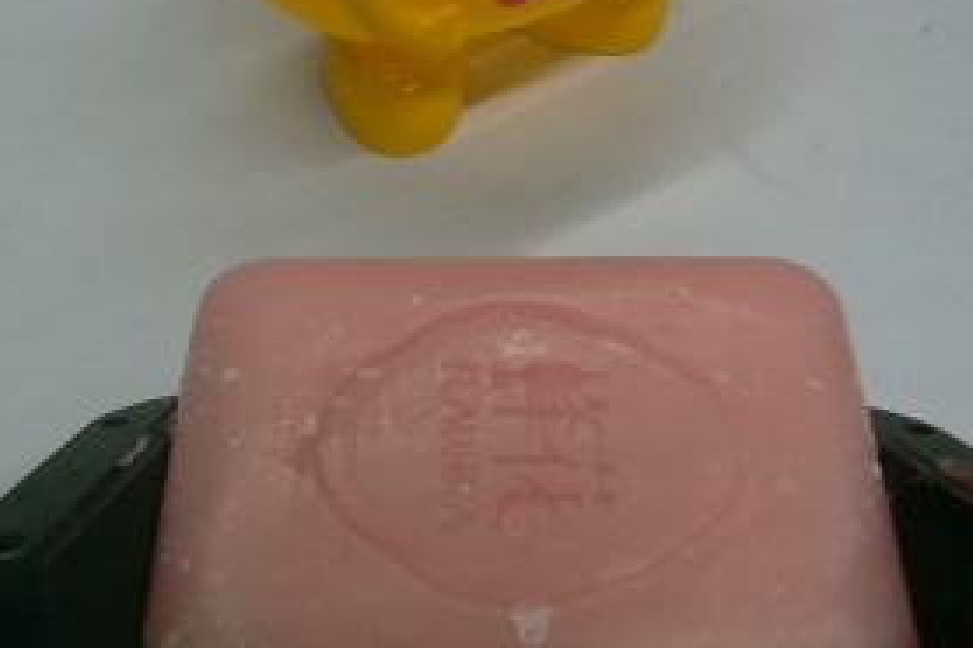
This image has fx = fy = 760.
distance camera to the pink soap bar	7 cm
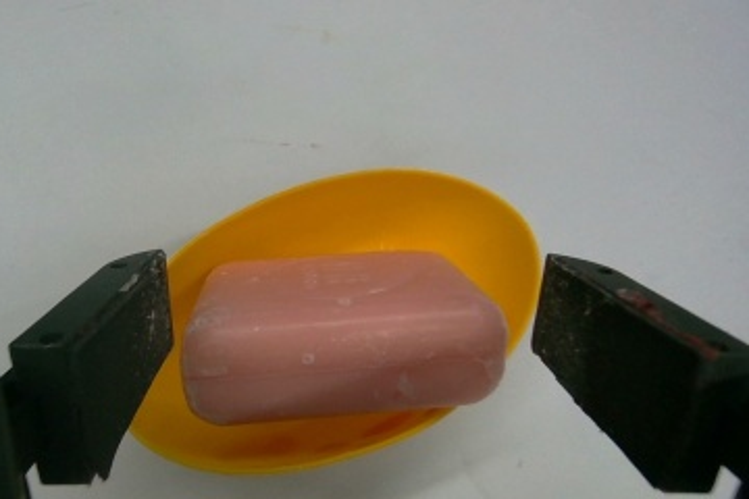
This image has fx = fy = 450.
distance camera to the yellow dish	15 cm
